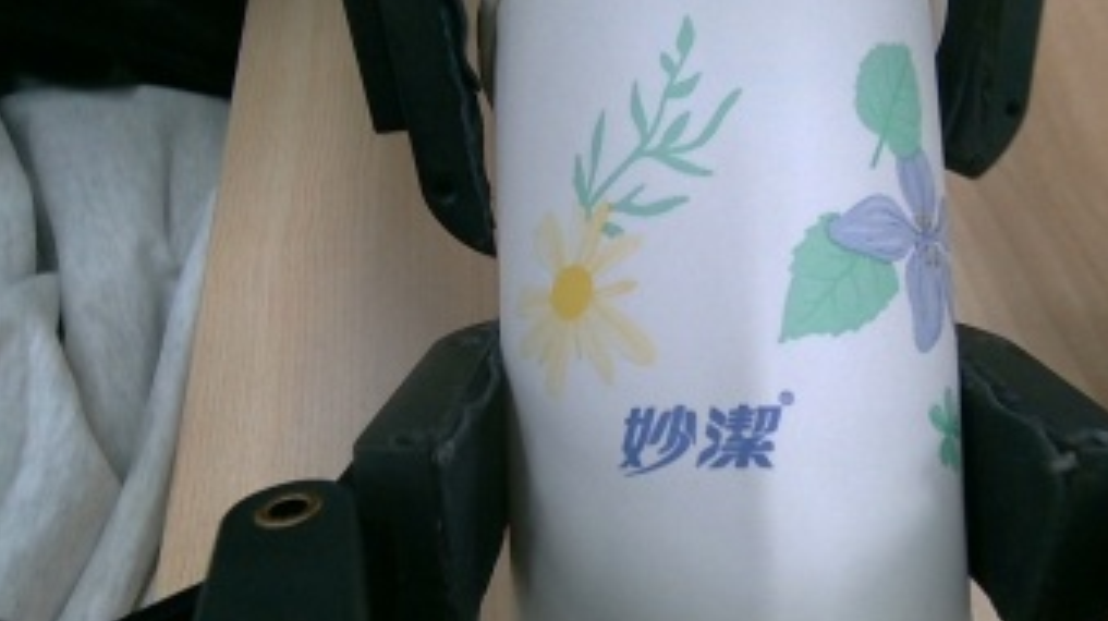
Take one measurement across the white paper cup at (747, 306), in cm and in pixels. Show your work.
True size ≈ 5.1 cm
Edges: (500, 316), (950, 298)
Size in pixels = √((950 − 500)² + (316 − 298)²) = 450 px
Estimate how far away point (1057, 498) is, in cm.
6.6
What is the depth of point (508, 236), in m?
0.083
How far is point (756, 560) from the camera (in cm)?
6.7
